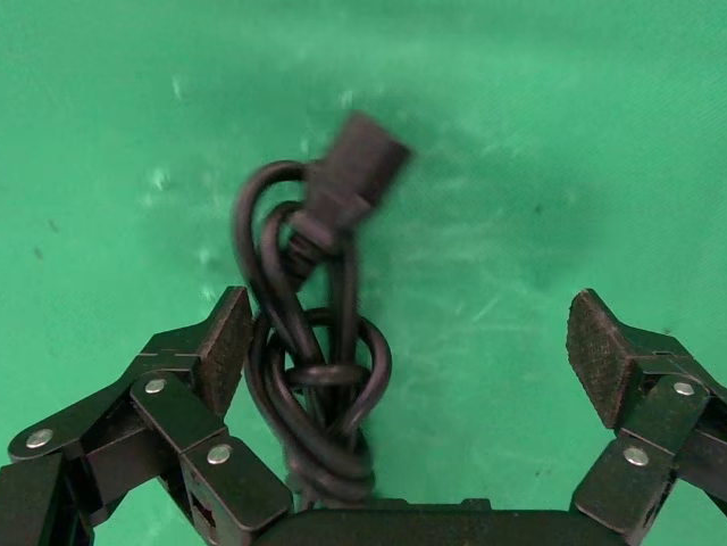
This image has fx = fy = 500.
**From where this photo was taken, how far away is the chunky plug at <357, 160> in metres? Roughly is fine.**
Roughly 0.15 metres.

**does the spot at <286, 355> exceed 0.37 metres in distance from the camera**
No.

**What distance separates the spot at <329, 34> from the camera in metres? Roughly is fine.**
Its depth is about 0.16 metres.

**Work out how far the spot at <594, 250> is from the camera's viewpoint. In metres, please. Roughly is fine.**
Maybe 0.18 metres.

**Where along the depth axis is the spot at <410, 115>, counting from the camera in metres? Roughly is fine.**
Roughly 0.17 metres.

**Range to the spot at <401, 50> in metres? Roughly is fine.**
Estimated at 0.16 metres.

**For this image, determine the depth of the spot at <318, 66>. In metres, please. Roughly is fine.**
Its depth is about 0.16 metres.

